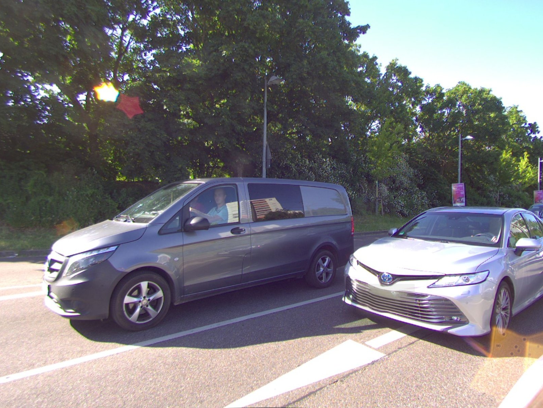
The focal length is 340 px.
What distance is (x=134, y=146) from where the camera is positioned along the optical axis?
1165 centimetres

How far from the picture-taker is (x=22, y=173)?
1316 centimetres

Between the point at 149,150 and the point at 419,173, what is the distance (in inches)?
968

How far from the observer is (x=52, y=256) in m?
4.18

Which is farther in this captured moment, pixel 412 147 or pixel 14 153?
pixel 412 147

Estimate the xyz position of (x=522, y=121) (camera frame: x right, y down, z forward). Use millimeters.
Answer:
(34651, -11002, 46581)

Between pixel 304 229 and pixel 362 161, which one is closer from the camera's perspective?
pixel 304 229

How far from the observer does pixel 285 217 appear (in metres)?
5.40

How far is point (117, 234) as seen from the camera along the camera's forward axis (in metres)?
3.91

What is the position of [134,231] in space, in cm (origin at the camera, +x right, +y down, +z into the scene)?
(-163, 32, 401)

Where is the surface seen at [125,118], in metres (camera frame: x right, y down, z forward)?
(-5.02, -2.80, 11.50)

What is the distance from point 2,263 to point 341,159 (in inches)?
823

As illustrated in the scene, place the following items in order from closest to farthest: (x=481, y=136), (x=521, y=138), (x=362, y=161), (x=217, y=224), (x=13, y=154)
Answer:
(x=217, y=224) → (x=13, y=154) → (x=362, y=161) → (x=481, y=136) → (x=521, y=138)

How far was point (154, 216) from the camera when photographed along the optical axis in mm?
4193

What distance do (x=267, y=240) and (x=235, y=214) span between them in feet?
2.00

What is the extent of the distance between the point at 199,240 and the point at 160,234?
528mm

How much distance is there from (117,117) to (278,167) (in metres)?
10.0

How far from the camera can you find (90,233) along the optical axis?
12.9 ft

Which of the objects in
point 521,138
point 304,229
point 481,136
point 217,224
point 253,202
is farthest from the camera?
point 521,138

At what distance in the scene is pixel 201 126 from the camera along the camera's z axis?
13801 millimetres

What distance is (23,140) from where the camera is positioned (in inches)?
565

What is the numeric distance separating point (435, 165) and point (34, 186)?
102ft

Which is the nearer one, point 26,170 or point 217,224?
point 217,224
